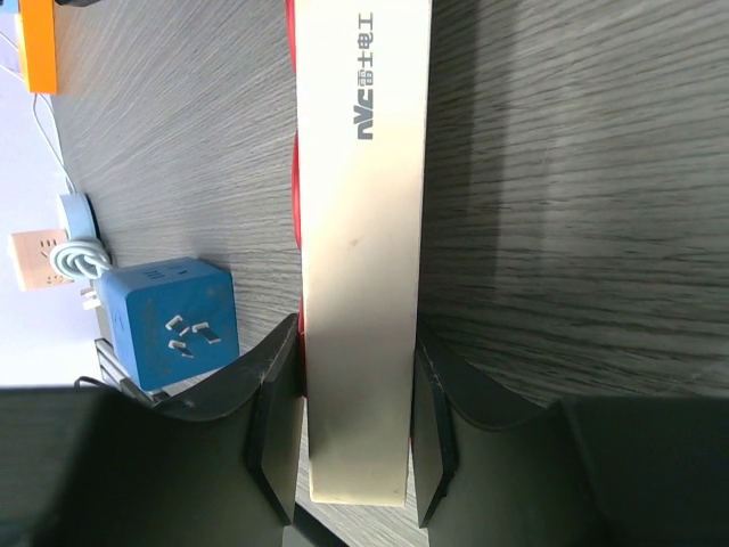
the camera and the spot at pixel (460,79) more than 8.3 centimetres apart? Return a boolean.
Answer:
true
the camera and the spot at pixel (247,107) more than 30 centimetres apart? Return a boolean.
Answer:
false
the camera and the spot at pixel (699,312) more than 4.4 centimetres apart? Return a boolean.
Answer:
true
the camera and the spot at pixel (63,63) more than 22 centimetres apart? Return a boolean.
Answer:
true
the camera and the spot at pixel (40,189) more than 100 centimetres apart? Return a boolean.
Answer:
false
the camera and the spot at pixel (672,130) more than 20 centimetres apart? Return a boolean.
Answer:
false
